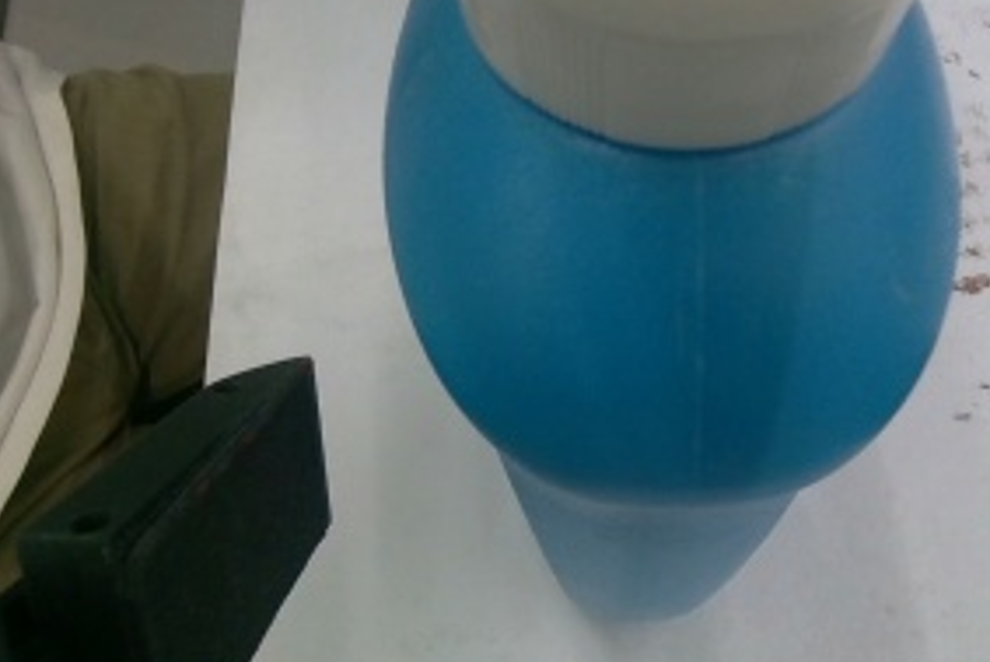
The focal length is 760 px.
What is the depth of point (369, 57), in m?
0.281
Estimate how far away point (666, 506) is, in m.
0.065
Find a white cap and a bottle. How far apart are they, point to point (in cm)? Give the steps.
White cap: at (687, 36), depth ~ 4.1 cm
Bottle: at (669, 162), depth ~ 5.1 cm
Difference across the image ~ 0.4 cm
Depth difference = 5.1 - 4.1 = 1.0 cm
Total distance = sqrt(difference across the image**2 + depth difference**2) = sqrt(0.4**2 + 1.0**2) = 1.1 cm
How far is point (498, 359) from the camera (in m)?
0.060
